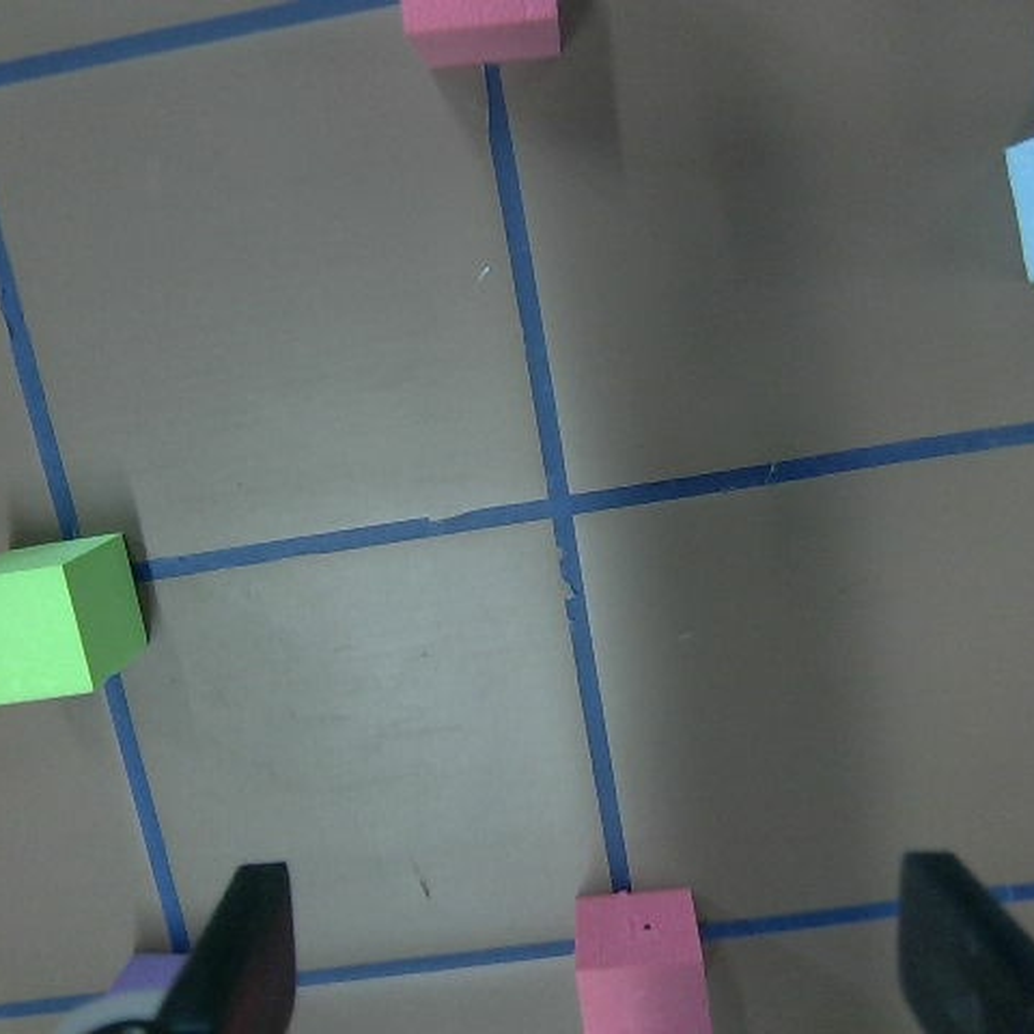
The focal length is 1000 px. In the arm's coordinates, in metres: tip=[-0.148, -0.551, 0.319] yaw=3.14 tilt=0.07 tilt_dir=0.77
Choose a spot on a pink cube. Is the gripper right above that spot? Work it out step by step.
Pink cube: at (643, 985)
Where the gripper would land: (576, 532)
Gap right in the picture ≈ 0.028 m
Gap up in the picture ≈ -0.209 m
Picture right, in the arm's axes = (cos(yaw), sin(yaw)) = (cos(3.14), sin(3.14)) = (-1.000, 0.002)
Picture up, in the arm's axes = (-sin(yaw), cos(yaw)) = (-0.002, -1.000)
Move = gap right × picture right + gap up × picture up = 0.028 × (-1.000, 0.002) + (-0.209) × (-0.002, -1.000) = (-0.028, 0.209) m
Target = tip + move = (-0.148, -0.551) + (-0.028, 0.209) = (-0.176, -0.342) m
Distance to move = √((-0.028)² + 0.209²) = 0.211 m
Lined up (within 0.02 m)? 0.211 ≥ 0.02, so no
